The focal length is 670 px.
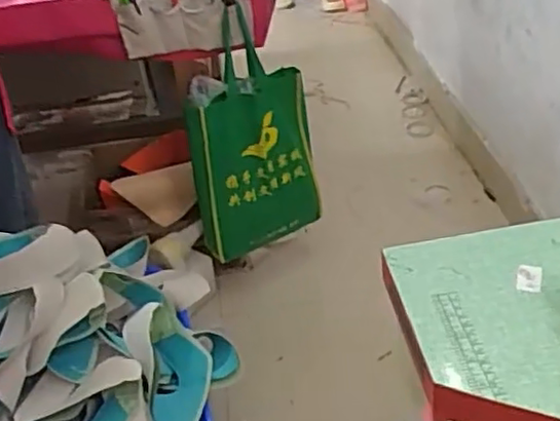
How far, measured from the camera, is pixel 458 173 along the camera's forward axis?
2015 millimetres

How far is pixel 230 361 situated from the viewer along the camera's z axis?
1244 mm

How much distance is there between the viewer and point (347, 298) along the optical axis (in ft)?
5.158

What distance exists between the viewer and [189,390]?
1209 mm

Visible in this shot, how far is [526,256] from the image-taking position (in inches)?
24.08

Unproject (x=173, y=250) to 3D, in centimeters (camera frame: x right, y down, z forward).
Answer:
(-25.2, 9.3, 160.2)

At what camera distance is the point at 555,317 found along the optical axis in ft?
1.797

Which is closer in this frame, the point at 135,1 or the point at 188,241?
the point at 135,1

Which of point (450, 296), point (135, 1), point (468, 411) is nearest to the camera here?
point (468, 411)

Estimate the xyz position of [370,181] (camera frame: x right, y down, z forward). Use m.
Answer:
(0.280, -0.091, 2.083)

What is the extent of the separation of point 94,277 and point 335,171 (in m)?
1.128

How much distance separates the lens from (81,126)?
2370 mm

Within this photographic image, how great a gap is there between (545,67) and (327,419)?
916mm

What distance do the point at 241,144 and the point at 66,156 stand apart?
1052 mm

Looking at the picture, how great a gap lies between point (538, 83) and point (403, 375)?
0.744 metres

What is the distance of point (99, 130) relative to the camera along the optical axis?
7.497 ft

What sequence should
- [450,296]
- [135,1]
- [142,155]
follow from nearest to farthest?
[450,296] → [135,1] → [142,155]

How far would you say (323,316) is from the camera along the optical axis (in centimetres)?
155.8

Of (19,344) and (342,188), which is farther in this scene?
(342,188)

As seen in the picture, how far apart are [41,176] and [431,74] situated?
55.41 inches

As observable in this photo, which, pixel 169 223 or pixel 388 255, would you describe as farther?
pixel 169 223

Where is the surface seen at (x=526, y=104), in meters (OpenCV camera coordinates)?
(0.611, -0.263, 1.653)

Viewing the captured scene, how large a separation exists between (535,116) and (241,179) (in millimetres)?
735
